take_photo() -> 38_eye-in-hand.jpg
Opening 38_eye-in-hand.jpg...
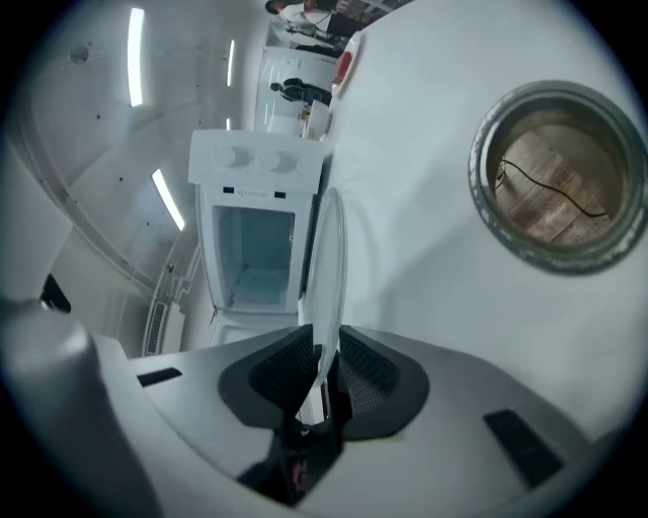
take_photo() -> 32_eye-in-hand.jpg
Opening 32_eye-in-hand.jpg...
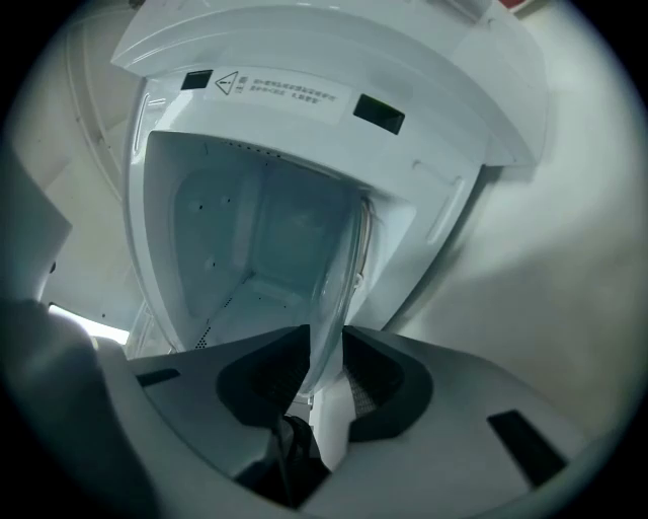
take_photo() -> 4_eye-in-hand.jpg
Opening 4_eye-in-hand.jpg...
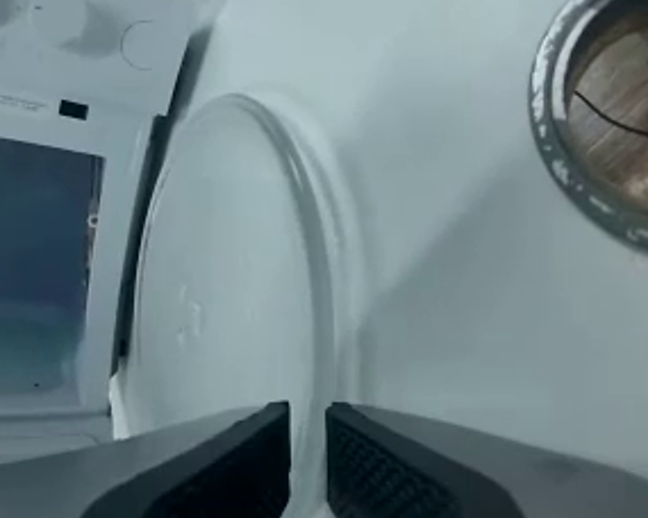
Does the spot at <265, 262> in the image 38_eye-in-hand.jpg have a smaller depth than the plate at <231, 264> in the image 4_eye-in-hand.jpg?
no

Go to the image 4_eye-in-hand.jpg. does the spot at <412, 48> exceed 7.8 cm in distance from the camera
yes

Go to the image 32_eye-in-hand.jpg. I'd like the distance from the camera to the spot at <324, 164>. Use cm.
6.3 cm

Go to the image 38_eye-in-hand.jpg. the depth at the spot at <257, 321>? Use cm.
37.0 cm

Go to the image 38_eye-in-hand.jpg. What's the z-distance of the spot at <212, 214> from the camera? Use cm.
26.5 cm

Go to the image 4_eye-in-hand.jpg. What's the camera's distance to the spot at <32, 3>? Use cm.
14.4 cm

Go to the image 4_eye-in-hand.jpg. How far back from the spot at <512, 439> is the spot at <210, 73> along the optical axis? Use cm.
15.5 cm

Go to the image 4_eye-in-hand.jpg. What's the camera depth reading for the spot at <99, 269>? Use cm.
28.1 cm

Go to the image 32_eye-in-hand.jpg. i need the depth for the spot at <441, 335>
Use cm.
7.7 cm

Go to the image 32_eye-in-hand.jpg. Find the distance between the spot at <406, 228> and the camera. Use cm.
7.6 cm

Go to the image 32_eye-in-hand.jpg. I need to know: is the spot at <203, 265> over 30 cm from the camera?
no

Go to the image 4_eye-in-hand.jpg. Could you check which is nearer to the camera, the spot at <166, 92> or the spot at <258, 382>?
the spot at <258, 382>

